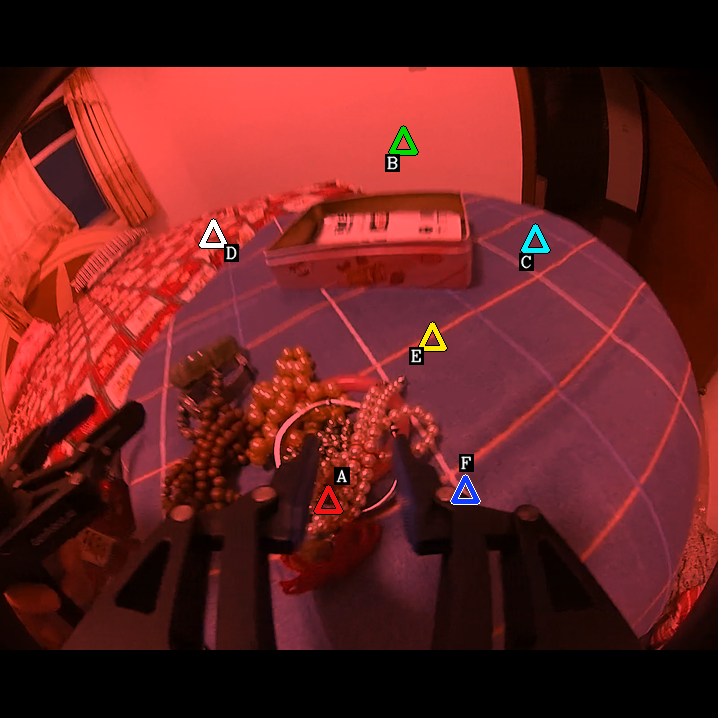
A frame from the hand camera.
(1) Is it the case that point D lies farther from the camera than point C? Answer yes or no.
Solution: Yes.
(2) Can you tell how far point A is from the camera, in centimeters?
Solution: 12.4 centimeters.
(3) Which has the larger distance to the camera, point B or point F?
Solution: Point B.
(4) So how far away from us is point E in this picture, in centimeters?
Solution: 19.4 centimeters.
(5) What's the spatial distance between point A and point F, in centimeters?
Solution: 7.0 centimeters.
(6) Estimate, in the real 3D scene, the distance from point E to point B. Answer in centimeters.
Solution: 137.9 centimeters.
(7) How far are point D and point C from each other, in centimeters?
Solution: 60.1 centimeters.
